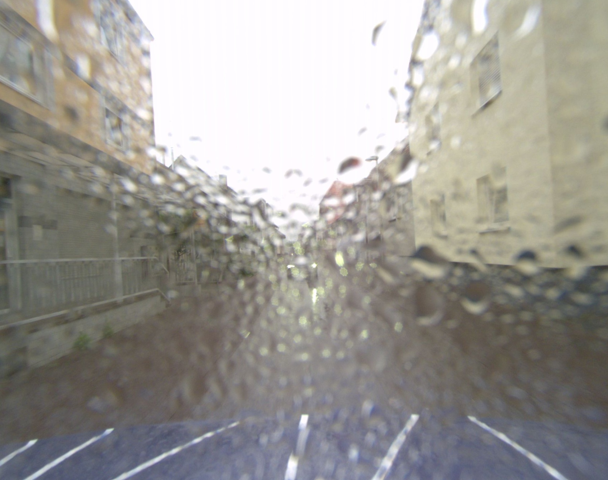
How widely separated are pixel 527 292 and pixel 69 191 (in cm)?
996

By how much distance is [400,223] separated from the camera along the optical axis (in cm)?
1580

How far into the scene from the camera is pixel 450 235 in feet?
30.4

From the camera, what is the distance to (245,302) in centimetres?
1069

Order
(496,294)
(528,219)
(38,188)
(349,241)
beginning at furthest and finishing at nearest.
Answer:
(349,241), (496,294), (38,188), (528,219)

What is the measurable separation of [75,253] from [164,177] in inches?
390

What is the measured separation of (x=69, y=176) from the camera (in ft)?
21.7

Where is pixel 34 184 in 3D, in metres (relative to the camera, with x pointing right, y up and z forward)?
(-5.31, 1.10, 6.52)

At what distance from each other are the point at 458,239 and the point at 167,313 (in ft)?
26.6

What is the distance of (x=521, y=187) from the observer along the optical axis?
6099 mm

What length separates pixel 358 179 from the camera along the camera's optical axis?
95.8ft

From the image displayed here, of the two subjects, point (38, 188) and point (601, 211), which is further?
point (38, 188)

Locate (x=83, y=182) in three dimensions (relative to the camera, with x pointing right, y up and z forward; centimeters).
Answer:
(-530, 137, 793)

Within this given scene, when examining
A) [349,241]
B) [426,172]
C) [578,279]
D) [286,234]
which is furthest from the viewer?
[286,234]

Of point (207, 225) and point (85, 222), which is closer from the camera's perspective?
point (85, 222)

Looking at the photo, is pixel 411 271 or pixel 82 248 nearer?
pixel 82 248

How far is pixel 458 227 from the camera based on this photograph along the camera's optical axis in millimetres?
8811

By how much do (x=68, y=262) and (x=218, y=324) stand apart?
3659mm

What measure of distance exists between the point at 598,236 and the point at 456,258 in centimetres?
380

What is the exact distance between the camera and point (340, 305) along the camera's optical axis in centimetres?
962

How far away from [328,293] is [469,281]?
509 centimetres

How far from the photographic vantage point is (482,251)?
7.56 meters

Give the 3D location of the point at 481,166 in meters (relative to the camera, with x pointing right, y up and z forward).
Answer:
(4.05, 1.66, 7.47)
